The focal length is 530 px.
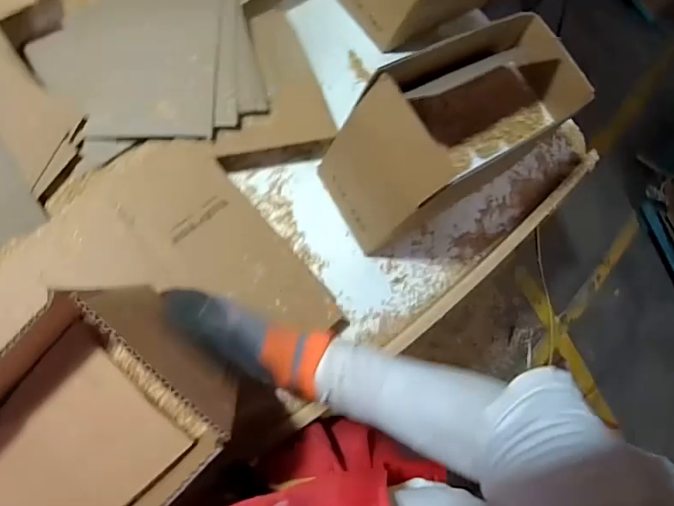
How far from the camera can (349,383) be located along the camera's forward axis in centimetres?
43.8

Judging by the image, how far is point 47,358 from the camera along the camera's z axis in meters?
0.347

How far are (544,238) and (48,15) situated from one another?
6.047ft

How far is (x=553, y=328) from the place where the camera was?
1853 mm

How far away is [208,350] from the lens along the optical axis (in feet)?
1.362

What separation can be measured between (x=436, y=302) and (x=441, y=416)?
33.0cm

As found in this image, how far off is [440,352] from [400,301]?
3.357 feet

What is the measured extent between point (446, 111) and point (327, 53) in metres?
0.250

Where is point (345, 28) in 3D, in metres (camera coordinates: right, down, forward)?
(0.029, -0.367, 0.825)

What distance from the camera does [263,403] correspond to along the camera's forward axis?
0.597m

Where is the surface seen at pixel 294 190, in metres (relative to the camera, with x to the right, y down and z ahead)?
(-0.057, -0.084, 0.709)

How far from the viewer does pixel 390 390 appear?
425 mm

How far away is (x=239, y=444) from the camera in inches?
22.94

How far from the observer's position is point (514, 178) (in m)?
0.846

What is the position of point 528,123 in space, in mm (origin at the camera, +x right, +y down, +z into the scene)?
(267, -164, 669)

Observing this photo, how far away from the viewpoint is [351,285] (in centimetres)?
70.1

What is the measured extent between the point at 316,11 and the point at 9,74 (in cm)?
49.6
